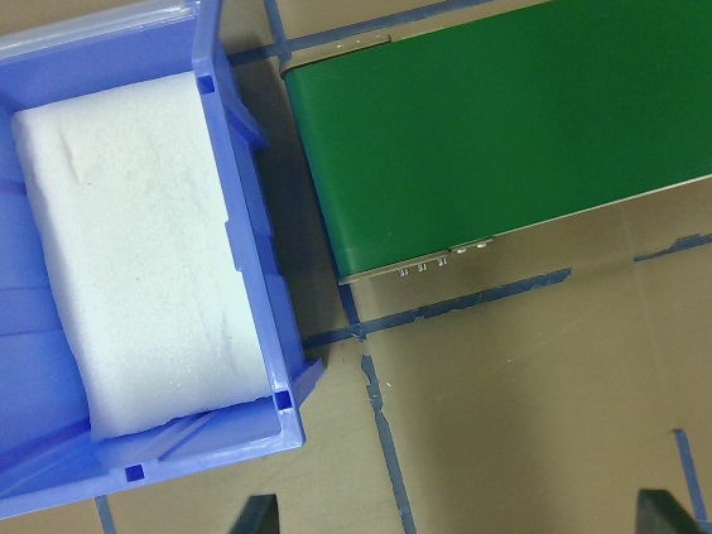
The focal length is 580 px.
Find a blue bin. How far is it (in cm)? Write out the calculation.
Pixel: (52, 463)
Edge pixels: (61, 23), (169, 478)
Size in pixels = sqrt((169 - 61)^2 + (478 - 23)^2) = 468 px
True size ≈ 31.4 cm
Distance from the camera = focal length * true size / size in pixels = 580 * 31.4 / 468 = 38.9 cm
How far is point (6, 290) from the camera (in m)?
0.410
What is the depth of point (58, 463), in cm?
40.1
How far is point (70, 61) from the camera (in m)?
0.413
